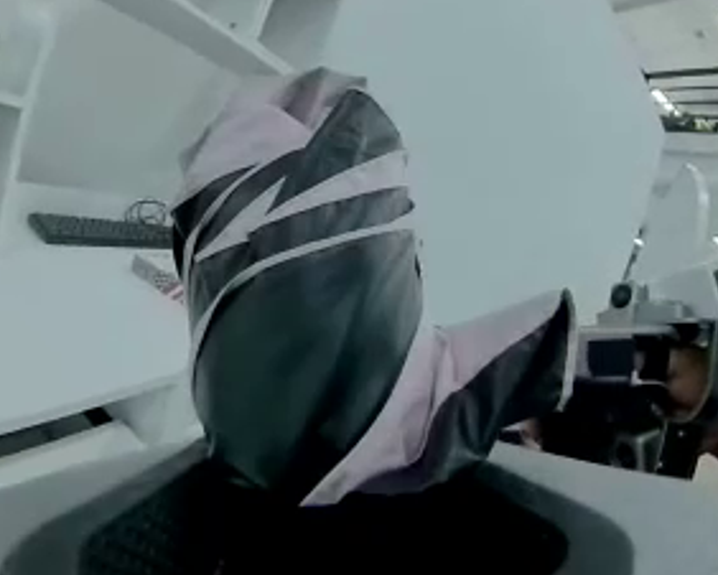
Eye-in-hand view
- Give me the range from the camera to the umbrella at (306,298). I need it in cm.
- 8.5 centimeters
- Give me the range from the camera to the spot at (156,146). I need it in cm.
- 97.1 centimeters
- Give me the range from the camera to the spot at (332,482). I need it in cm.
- 8.4 centimeters
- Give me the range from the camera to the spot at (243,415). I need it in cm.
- 8.6 centimeters
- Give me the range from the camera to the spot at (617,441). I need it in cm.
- 20.9 centimeters
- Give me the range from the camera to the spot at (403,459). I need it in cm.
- 8.8 centimeters
